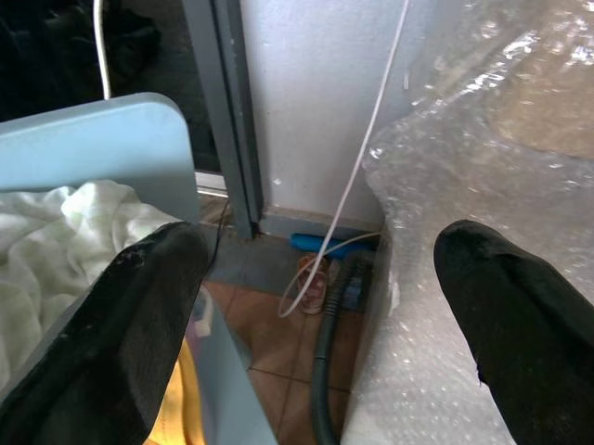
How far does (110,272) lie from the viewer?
0.07 metres

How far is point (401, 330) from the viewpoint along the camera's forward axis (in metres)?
0.25

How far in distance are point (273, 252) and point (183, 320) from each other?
2.973ft

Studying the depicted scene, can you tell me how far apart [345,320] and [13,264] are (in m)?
0.73

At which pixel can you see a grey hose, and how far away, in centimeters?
[325, 372], 83.5 centimeters

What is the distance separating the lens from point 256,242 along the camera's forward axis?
1.01 m

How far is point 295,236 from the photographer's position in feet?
3.17

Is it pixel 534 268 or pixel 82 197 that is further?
pixel 82 197

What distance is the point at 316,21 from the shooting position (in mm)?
648

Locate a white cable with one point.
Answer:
(348, 186)

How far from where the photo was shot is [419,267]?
20.4cm

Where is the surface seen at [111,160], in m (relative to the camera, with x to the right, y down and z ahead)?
(-0.195, -0.062, 0.382)

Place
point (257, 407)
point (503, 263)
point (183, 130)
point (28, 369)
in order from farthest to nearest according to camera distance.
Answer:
point (257, 407), point (183, 130), point (503, 263), point (28, 369)

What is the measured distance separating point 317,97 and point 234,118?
0.579ft

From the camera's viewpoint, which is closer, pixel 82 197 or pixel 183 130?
pixel 82 197

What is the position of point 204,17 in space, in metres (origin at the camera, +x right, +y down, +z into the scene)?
(-0.164, -0.342, 0.624)

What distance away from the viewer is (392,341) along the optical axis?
0.885 ft

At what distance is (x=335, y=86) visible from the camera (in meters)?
0.73

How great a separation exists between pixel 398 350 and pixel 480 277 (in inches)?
8.09
